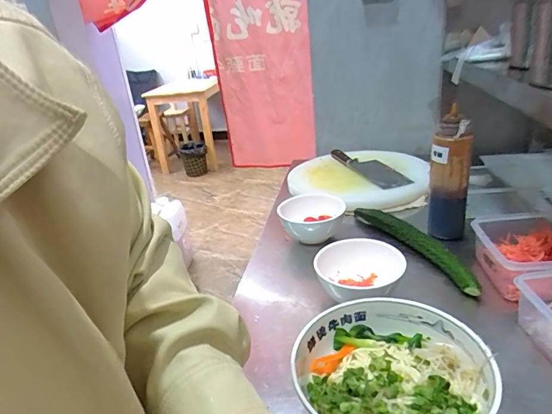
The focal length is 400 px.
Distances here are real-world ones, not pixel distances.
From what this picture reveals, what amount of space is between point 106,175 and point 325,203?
2.171 feet

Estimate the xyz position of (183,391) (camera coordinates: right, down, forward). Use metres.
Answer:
(-0.062, 0.124, 0.271)

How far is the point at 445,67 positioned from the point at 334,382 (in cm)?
92.7

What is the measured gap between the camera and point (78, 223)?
0.21 metres

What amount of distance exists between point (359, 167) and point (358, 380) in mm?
818

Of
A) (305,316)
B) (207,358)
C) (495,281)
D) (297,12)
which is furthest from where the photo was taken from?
(297,12)

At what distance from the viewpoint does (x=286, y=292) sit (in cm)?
91.0

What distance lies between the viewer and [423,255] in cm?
72.8

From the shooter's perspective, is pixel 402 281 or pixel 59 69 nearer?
pixel 59 69

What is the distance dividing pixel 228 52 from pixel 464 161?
0.97m

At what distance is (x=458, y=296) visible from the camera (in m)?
0.64

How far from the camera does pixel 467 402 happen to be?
40.0 centimetres

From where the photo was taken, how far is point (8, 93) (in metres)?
0.18

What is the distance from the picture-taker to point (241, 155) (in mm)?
1684

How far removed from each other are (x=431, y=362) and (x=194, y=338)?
0.26 metres

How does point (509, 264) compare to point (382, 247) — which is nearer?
point (509, 264)

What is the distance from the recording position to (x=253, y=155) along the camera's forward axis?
62.26 inches

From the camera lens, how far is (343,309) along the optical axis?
0.50 m

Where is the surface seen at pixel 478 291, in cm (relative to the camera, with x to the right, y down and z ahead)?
(30.5, 12.7, 60.9)

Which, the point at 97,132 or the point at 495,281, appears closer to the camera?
the point at 97,132

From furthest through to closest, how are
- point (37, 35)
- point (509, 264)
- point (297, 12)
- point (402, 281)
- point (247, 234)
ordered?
point (247, 234), point (297, 12), point (402, 281), point (509, 264), point (37, 35)

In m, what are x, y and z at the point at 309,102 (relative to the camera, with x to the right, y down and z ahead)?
(0.114, -0.353, 1.372)

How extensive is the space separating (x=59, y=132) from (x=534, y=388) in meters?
0.56
